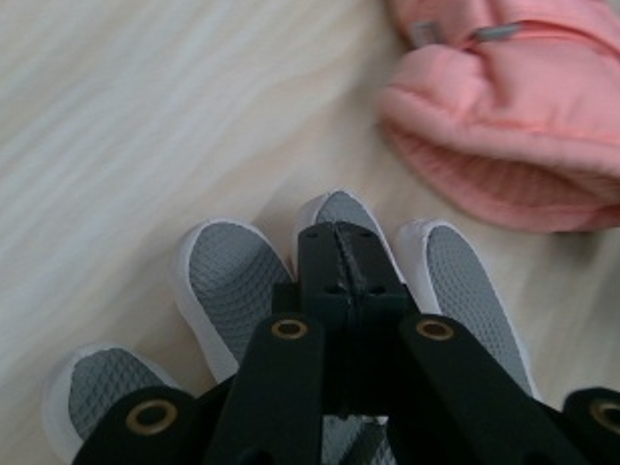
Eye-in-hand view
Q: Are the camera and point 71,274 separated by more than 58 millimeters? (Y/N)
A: Y
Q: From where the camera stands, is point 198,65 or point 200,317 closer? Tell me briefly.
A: It's point 200,317.
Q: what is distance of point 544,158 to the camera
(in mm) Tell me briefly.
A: The camera is 119 millimeters from point 544,158.
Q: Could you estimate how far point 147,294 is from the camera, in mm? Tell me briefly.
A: Depth: 122 millimeters.
